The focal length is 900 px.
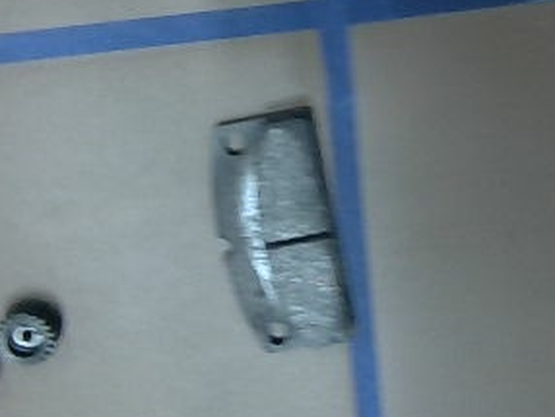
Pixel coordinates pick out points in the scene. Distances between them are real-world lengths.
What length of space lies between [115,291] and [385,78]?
126 millimetres

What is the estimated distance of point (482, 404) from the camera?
0.354 m

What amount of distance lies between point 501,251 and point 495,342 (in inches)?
1.49

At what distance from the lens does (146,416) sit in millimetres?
359

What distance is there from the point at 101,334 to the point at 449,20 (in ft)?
0.563

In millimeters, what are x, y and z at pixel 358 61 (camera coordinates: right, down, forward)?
(28, -51, 306)

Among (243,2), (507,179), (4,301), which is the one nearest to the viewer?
(243,2)

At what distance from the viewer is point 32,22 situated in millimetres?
305

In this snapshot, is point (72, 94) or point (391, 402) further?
point (391, 402)

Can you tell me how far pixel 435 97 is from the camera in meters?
0.310

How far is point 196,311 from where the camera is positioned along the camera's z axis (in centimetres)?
34.3

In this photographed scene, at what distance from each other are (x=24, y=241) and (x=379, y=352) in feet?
0.448

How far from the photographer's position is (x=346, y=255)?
332 millimetres

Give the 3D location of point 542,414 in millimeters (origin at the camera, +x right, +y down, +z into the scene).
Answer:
(104, 81, 356)

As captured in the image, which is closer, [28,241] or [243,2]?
[243,2]

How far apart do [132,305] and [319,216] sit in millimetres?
79

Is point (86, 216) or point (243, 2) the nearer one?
point (243, 2)

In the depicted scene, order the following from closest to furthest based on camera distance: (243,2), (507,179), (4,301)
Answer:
(243,2) < (507,179) < (4,301)

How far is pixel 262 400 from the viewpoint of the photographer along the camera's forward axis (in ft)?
1.168

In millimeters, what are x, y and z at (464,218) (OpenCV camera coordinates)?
(68, 4, 326)

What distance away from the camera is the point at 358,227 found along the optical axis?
1.079 feet

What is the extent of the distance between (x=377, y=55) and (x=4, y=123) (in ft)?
0.427

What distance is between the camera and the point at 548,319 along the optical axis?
0.340 metres
